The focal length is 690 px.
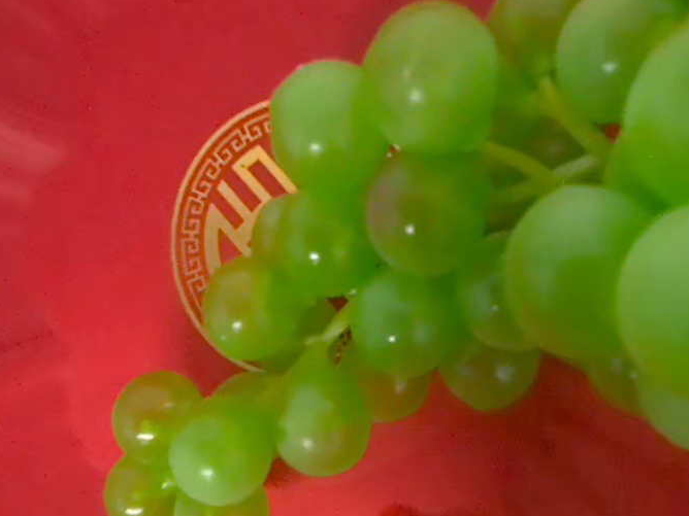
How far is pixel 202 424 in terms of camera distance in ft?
0.392

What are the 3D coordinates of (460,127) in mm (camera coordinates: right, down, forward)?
(16, -16, 96)

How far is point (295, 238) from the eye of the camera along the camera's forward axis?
121 millimetres

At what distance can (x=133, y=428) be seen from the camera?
13.4 centimetres

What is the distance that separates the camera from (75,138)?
173 millimetres

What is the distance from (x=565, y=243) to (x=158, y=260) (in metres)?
0.111

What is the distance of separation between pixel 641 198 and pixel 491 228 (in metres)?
0.032

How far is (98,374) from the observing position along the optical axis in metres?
0.164

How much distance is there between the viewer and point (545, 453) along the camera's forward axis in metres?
0.137

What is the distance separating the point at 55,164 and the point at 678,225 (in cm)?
14.9

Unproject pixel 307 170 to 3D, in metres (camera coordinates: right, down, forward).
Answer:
(-0.006, -0.012, 0.110)

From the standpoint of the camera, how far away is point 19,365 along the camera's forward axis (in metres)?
0.162

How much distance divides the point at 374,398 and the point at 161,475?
4.7 centimetres

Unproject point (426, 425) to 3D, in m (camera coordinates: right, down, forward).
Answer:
(0.017, 0.034, 0.144)

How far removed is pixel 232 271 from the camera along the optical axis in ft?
0.416

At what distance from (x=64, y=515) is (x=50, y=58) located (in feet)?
0.332

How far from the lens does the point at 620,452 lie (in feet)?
0.417
